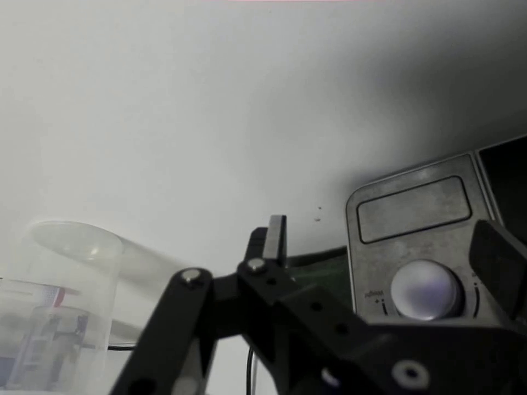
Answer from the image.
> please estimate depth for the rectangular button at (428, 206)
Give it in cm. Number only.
20.4
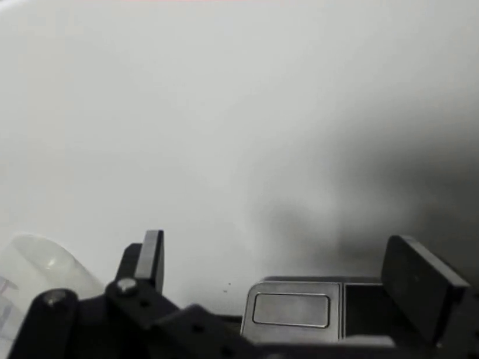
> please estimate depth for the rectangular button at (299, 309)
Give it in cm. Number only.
32.0
